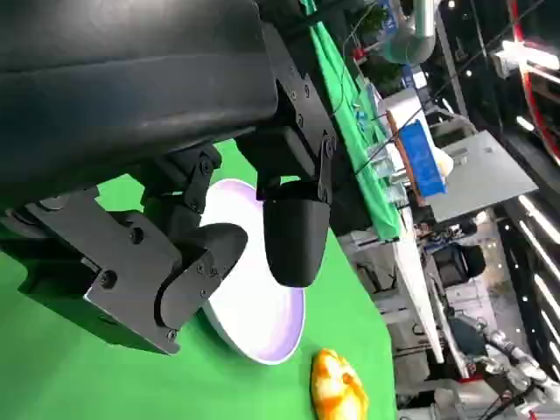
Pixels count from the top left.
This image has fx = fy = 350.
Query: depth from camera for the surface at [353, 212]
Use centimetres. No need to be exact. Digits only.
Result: 103
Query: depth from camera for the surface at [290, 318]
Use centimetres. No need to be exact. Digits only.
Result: 40
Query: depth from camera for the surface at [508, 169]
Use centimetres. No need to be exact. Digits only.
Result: 132
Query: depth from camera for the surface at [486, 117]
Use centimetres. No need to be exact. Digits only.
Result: 533
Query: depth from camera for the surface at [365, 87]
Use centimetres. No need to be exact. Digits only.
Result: 142
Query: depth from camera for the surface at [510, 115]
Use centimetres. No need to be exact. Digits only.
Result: 519
